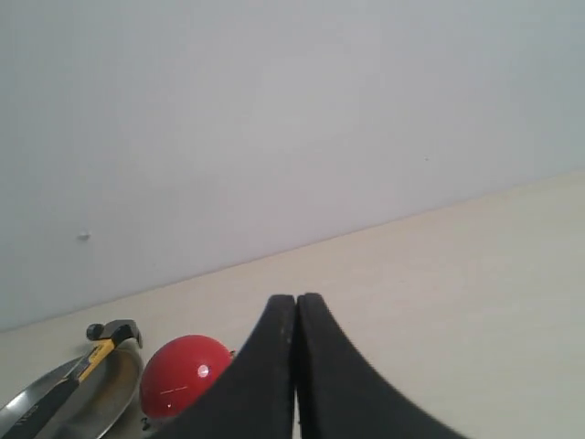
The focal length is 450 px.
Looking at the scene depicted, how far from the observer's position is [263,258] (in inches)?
28.22

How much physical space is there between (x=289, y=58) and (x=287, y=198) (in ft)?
0.660

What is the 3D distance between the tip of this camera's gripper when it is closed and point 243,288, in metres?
0.541

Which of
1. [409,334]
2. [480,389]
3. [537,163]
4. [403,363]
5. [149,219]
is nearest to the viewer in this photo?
[480,389]

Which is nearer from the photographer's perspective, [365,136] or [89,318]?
[365,136]

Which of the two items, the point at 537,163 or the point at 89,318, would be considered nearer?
the point at 537,163

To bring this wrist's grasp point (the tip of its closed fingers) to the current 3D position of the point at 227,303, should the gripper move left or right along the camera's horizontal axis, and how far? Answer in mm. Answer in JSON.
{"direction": "left", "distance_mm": 90}

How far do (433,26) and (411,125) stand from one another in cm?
12.6

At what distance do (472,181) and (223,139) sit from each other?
0.360 m

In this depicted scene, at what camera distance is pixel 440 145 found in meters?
0.628

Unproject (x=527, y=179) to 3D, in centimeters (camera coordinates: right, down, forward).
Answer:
(33.3, -3.0, 64.0)

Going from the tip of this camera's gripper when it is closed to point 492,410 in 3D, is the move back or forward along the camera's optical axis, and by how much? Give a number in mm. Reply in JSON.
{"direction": "forward", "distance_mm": 222}

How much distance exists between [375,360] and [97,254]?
509 millimetres

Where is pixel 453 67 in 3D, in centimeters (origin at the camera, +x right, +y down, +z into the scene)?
(21.0, -17.3, 58.5)

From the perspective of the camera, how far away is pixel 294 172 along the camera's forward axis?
65.9 centimetres

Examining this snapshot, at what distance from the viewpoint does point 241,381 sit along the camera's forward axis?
0.076 m

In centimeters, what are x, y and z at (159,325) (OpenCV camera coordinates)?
(-18.5, 17.5, 63.8)

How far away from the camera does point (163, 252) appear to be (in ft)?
2.397

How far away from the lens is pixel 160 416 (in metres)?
0.410

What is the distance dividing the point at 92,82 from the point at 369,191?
418 millimetres

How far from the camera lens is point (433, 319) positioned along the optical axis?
454mm

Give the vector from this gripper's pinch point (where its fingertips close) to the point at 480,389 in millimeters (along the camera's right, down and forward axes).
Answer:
(149, 116, 242)

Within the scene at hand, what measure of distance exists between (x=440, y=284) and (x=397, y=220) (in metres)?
0.188

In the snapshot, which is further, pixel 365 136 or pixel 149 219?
pixel 149 219

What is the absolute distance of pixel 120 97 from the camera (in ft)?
2.072

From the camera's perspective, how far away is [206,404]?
7.0 cm

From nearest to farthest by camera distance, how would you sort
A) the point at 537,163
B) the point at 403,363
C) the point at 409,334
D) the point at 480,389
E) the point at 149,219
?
the point at 480,389
the point at 403,363
the point at 409,334
the point at 537,163
the point at 149,219
